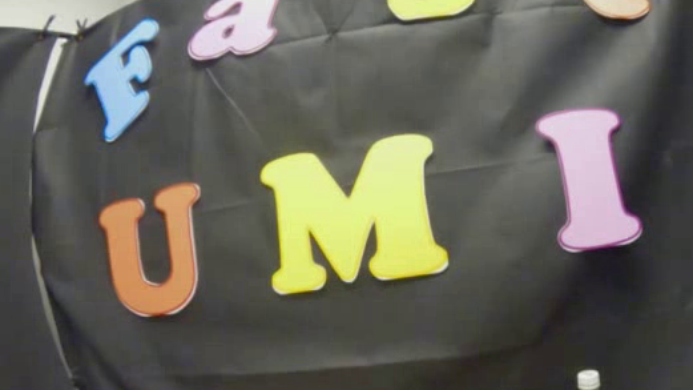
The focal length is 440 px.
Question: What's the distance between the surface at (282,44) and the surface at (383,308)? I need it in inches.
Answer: approximately 27.1 inches

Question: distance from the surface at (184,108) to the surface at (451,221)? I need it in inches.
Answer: approximately 26.8 inches

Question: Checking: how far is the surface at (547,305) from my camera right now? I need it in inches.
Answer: approximately 26.4 inches

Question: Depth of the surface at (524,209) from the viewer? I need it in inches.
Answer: approximately 28.4 inches

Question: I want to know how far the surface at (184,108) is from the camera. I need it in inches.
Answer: approximately 36.8 inches

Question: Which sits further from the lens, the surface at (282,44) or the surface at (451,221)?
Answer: the surface at (282,44)

